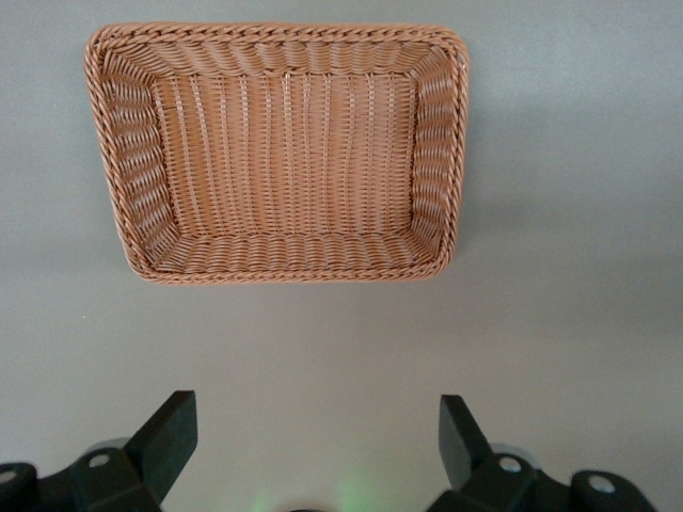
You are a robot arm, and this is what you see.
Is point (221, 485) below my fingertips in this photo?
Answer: Yes.
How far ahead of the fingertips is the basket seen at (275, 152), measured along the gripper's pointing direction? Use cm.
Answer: 29.8 cm.
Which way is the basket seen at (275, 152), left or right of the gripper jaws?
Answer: Left.
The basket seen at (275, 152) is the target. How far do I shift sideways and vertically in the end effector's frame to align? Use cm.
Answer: Left: 6.5 cm; up: 15.4 cm.
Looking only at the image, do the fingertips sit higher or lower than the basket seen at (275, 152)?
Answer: Lower.
